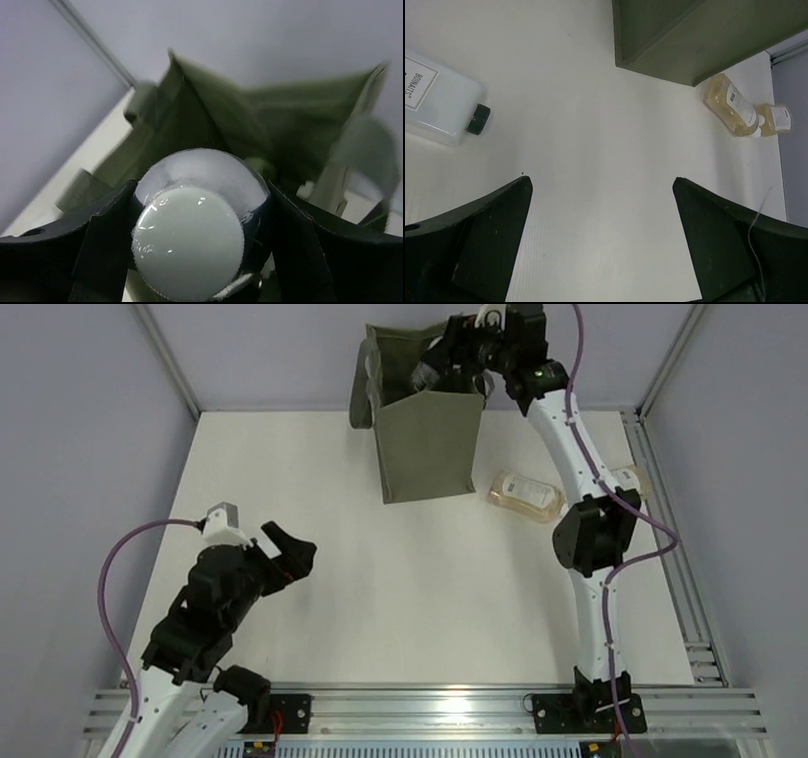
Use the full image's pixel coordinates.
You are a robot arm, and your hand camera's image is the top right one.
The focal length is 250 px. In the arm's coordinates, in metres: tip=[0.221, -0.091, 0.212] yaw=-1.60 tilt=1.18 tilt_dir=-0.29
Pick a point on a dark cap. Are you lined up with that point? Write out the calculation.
Dark cap: pixel (478, 119)
Spot straight below the gripper: (521, 198)
Error right in the picture ≈ -0.064 m
Error up in the picture ≈ 0.083 m
Picture right, in the arm's axes = (cos(yaw), sin(yaw)) = (cos(-1.60), sin(-1.60)) = (-0.029, -1.000)
Picture up, in the arm's axes = (-sin(yaw), cos(yaw)) = (1.000, -0.029)
Move = error right × picture right + error up × picture up = -0.064 × (-0.029, -1.000) + 0.083 × (1.000, -0.029) = (0.085, 0.062) m
New position = tip + move = (0.221, -0.091) + (0.085, 0.062) = (0.306, -0.029) m
Distance to move = √(0.085² + 0.062²) = 0.105 m
Lined up (within 0.02 m)? 0.105 ≥ 0.02, so no
